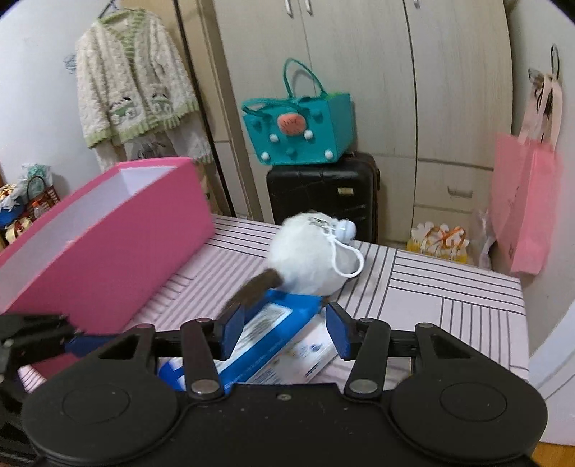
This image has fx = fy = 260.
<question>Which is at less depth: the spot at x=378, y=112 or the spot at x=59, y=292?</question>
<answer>The spot at x=59, y=292.</answer>
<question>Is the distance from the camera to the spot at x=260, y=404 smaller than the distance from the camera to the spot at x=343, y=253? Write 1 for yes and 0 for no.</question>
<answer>1</answer>
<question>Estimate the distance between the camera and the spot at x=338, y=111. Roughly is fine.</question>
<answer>Approximately 71 cm.</answer>
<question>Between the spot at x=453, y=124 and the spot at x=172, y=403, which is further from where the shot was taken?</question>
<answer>The spot at x=453, y=124.</answer>
